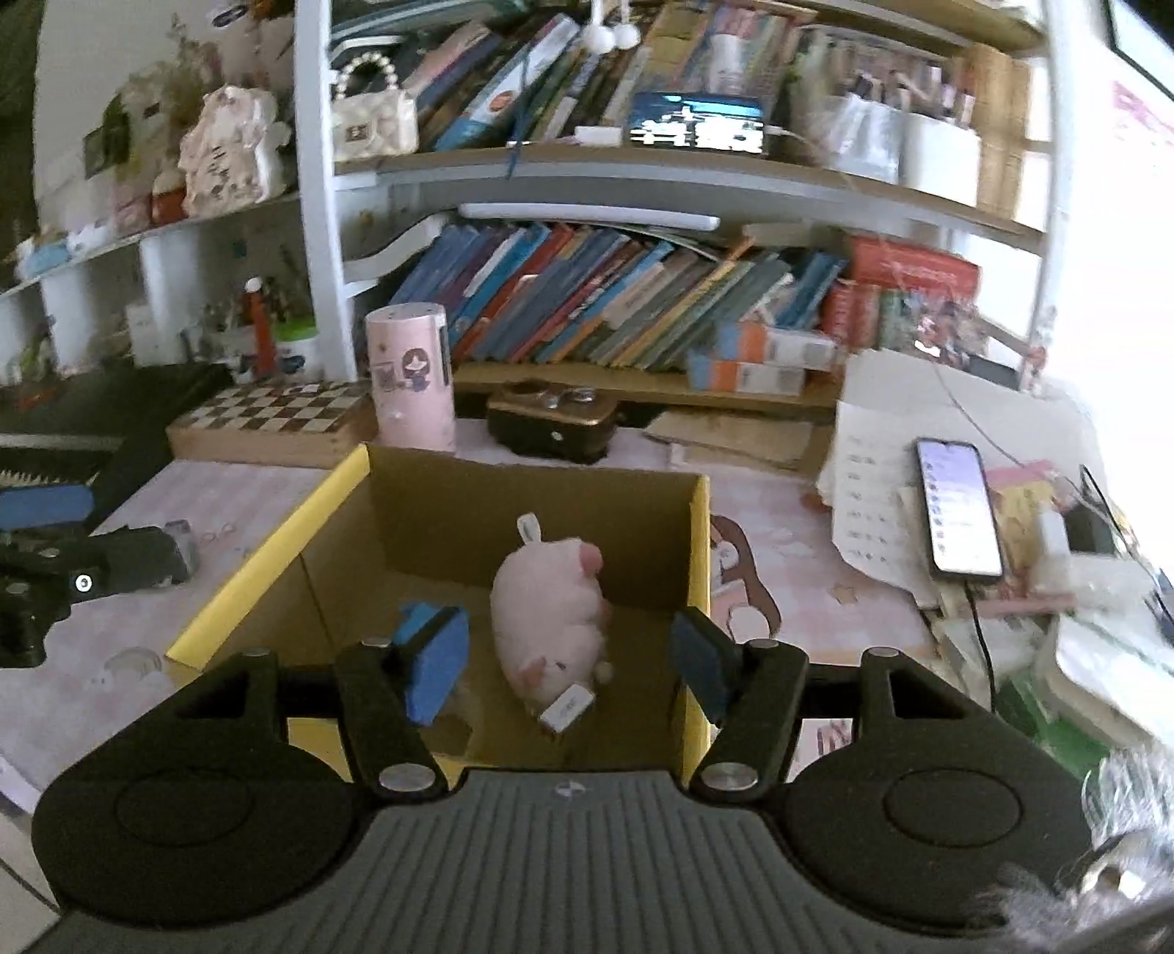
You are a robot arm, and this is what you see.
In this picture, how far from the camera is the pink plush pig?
31 centimeters

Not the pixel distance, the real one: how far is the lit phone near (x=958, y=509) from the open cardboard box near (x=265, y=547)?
53 centimeters

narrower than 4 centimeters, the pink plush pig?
no

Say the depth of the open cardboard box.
27 centimeters

